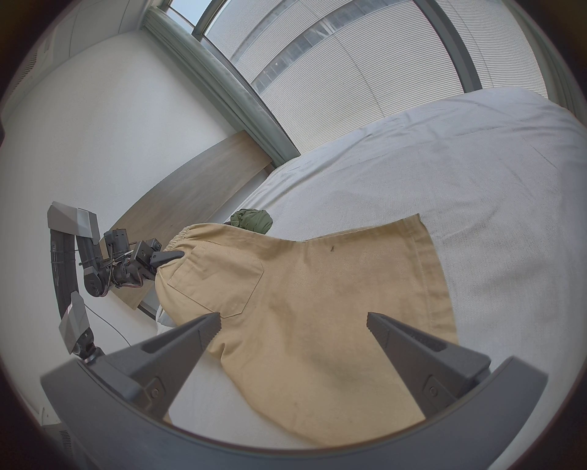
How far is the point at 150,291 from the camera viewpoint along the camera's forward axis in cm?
70.1

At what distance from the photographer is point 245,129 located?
1.19m

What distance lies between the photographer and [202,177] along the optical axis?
3.148ft

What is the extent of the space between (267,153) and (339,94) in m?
0.77

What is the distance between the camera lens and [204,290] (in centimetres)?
23.2

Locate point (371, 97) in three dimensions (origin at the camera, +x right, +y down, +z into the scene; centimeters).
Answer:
(52.0, -91.1, 77.2)

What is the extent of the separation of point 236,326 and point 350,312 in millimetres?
160

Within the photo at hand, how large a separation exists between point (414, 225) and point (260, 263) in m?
0.25

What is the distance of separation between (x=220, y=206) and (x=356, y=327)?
1081mm

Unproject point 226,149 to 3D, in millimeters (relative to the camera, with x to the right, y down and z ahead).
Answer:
(-518, -675, 1095)

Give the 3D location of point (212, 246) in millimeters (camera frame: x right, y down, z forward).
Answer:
(-149, 20, 275)

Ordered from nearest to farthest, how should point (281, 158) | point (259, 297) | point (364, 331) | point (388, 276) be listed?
1. point (364, 331)
2. point (388, 276)
3. point (259, 297)
4. point (281, 158)

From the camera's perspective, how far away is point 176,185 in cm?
84.2

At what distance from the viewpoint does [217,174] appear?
3.375 ft

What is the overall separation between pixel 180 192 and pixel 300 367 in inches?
42.93

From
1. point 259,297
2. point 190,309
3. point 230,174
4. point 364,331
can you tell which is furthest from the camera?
point 230,174

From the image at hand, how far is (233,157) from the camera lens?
1130 millimetres

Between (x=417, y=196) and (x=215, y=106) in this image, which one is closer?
(x=417, y=196)

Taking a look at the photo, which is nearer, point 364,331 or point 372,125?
point 364,331

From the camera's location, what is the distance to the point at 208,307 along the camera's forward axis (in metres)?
0.21

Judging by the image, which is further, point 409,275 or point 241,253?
point 241,253

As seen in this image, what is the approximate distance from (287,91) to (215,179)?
887 millimetres

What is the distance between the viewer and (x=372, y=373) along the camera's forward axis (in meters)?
0.10
